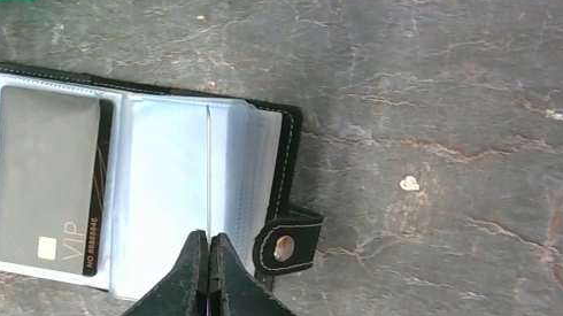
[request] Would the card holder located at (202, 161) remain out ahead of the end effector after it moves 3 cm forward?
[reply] Yes.
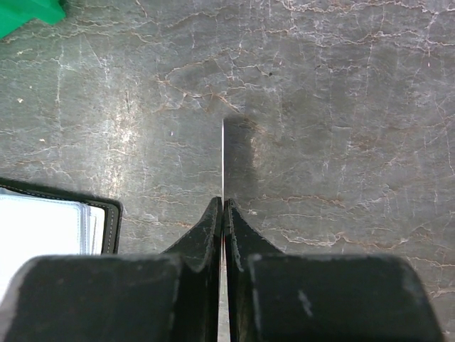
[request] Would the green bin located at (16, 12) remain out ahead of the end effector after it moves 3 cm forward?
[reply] Yes.
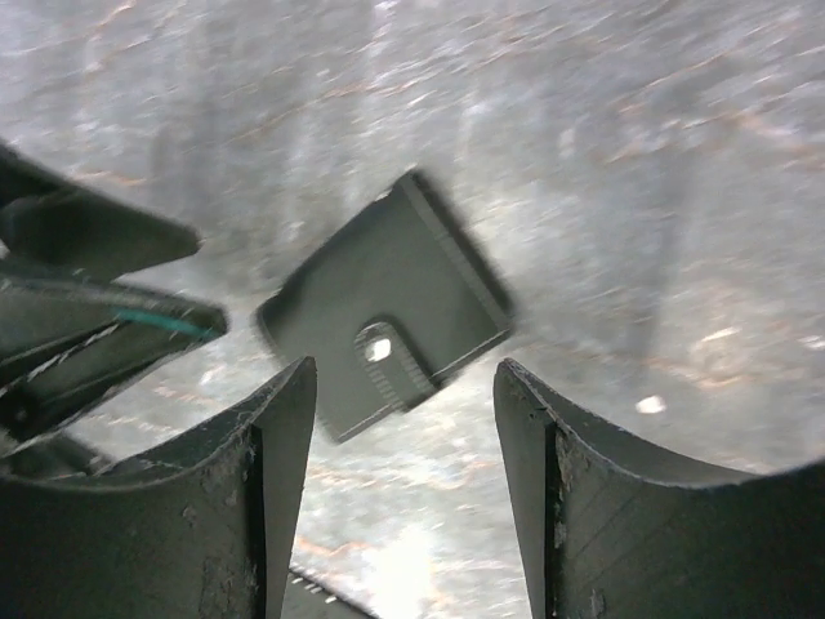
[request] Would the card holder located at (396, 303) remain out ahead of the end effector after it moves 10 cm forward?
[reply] No.
